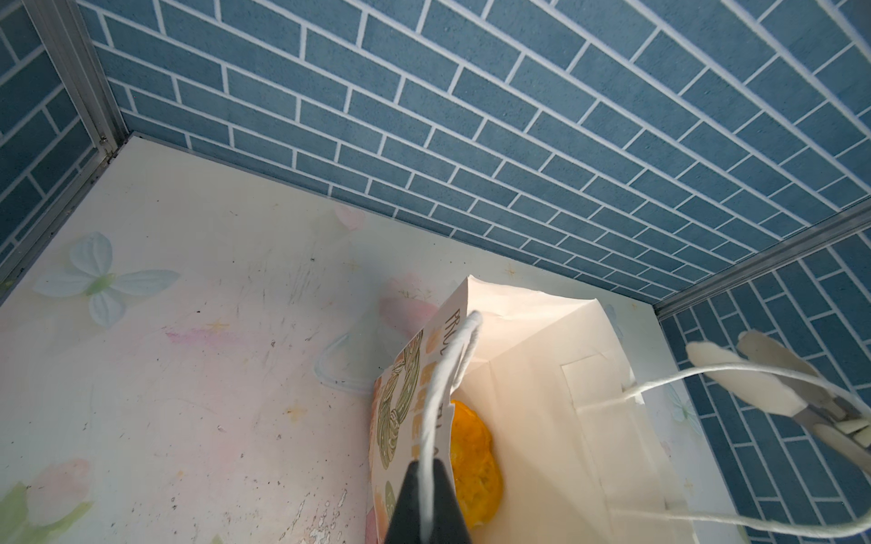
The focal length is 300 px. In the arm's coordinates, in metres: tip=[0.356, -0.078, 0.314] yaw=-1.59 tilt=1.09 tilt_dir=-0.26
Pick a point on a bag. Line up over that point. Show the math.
Bag: at (585, 467)
Going straight down, the gripper lands at: (302, 499)
Gap right in the picture ≈ 0.157 m
Gap up in the picture ≈ 0.013 m
Picture right, in the arm's axes = (cos(yaw), sin(yaw)) = (cos(-1.59), sin(-1.59)) = (-0.019, -1.000)
Picture up, in the arm's axes = (-sin(yaw), cos(yaw)) = (1.000, -0.019)
Move = gap right × picture right + gap up × picture up = 0.157 × (-0.019, -1.000) + 0.013 × (1.000, -0.019) = (0.010, -0.157) m
Goal = tip + move = (0.356, -0.078) + (0.010, -0.157) = (0.366, -0.235) m
Length of the move = √(0.010² + (-0.157)²) = 0.157 m
Lined up before the move (within 0.02 m)? 0.157 ≥ 0.02, so no
